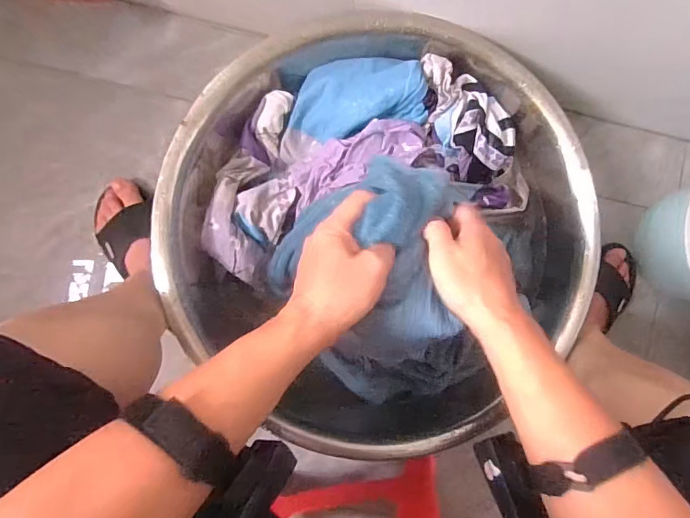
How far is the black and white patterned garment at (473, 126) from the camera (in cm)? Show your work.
Opposite edges: (424, 54), (503, 175)
Real span ≈ 20.3 cm
Span in the image = sqrt((503 - 424)^2 + (175 - 54)^2) = 145 px
Focal length ≈ 450 px
Depth = focal length * real span / span in the image = 450 * 20.3 / 145 = 63.0 cm
